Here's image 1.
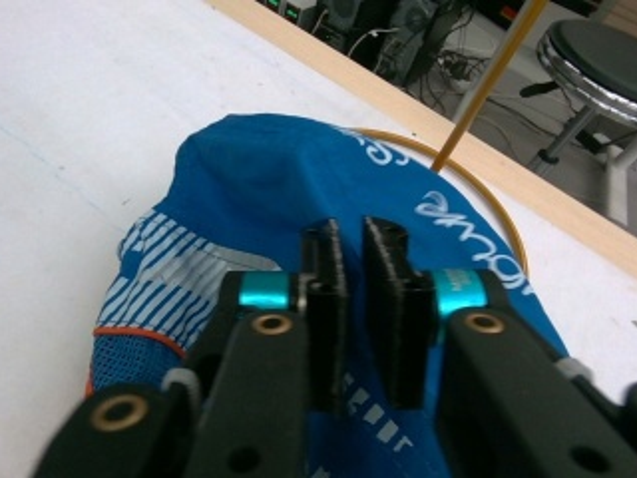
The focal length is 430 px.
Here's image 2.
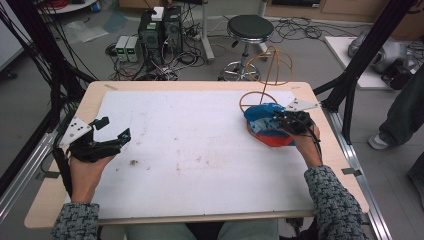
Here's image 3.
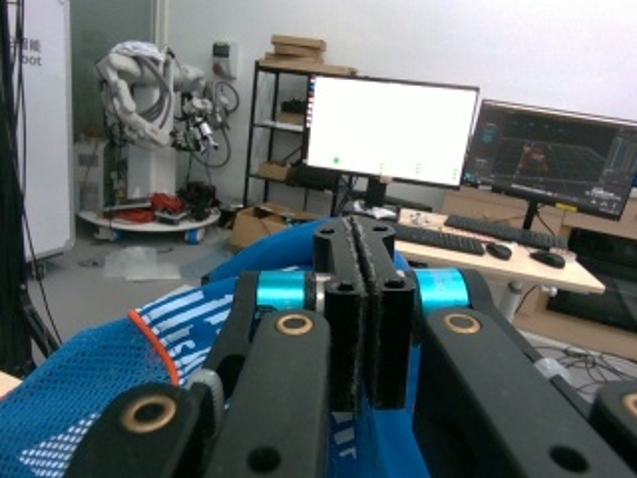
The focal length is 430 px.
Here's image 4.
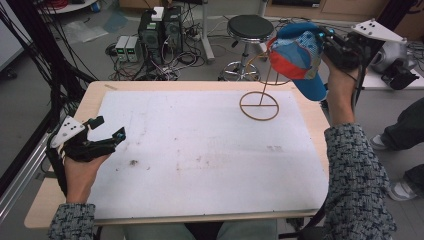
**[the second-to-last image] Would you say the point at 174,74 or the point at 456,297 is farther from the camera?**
The point at 174,74.

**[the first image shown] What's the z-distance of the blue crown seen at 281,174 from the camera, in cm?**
13.4 cm.

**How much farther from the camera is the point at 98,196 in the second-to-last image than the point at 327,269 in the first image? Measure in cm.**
262.2 cm.

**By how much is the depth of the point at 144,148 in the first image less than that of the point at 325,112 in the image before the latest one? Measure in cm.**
135.3 cm.

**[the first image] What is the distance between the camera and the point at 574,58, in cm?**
76.7 cm.

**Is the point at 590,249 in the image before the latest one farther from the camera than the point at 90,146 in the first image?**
Yes.

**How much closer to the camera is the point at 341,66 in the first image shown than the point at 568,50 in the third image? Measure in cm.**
196.5 cm.

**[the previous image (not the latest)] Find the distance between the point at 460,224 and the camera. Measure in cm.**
166.8 cm.

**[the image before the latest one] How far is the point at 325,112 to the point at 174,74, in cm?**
161.0 cm.

